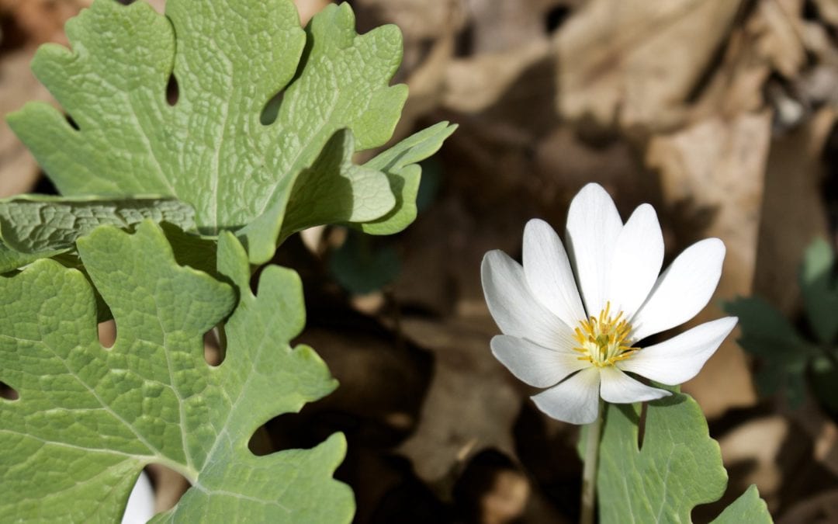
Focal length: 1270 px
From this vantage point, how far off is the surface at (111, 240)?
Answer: Approximately 0.212 metres.
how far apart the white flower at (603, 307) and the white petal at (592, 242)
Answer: Approximately 0.013 metres.
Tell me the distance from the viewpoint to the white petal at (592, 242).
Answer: The camera is 0.237 metres from the white petal at (592, 242).
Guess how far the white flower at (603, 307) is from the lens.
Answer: 0.241 metres.
